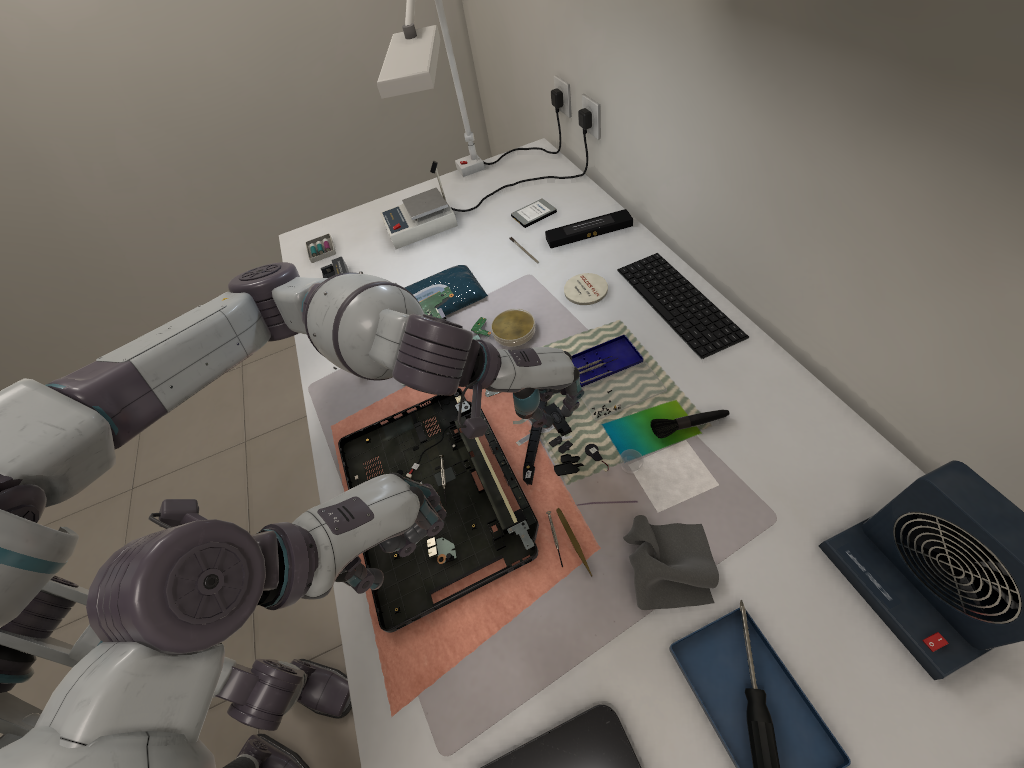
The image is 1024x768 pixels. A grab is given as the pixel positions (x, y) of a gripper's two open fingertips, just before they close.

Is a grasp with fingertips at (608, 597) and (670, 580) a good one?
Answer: No

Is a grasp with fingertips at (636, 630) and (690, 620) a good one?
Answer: No

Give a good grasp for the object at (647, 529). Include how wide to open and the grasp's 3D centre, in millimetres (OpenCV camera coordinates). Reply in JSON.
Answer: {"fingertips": [[619, 567], [670, 552]], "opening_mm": 76, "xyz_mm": [186, 246, 650]}

